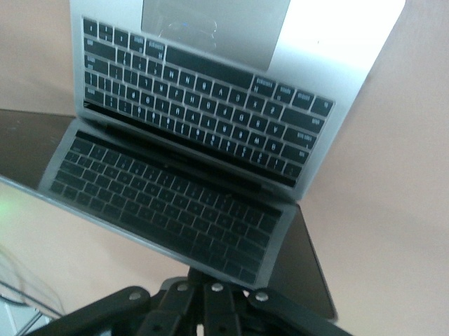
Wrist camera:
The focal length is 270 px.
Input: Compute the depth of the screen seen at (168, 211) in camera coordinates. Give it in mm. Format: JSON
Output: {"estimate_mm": 189}
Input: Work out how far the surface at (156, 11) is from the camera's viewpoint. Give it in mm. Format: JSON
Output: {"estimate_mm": 262}
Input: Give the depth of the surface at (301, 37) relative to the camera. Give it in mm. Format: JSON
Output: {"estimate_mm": 237}
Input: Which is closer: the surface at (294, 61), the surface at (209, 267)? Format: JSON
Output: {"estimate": "surface at (209, 267)"}
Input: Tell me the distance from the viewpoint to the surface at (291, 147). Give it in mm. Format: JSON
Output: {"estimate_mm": 285}
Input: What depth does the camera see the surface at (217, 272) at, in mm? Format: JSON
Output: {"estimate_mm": 134}
